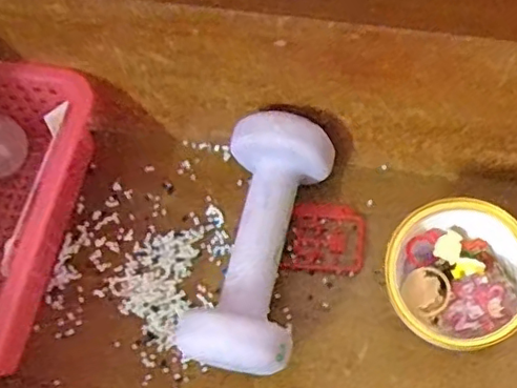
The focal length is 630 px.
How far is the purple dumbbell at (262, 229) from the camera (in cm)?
44.1
